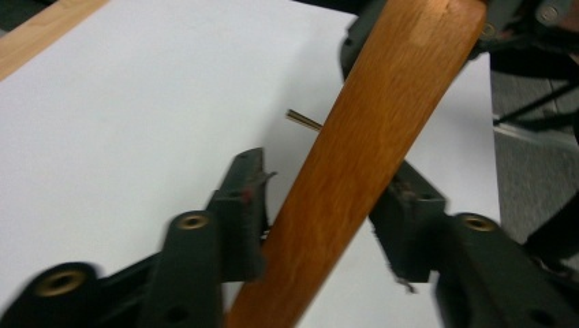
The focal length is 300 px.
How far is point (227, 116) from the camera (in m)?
0.299
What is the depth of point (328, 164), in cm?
8.4
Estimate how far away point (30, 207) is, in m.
0.233
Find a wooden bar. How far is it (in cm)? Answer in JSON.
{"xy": [426, 30], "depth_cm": 7.6}
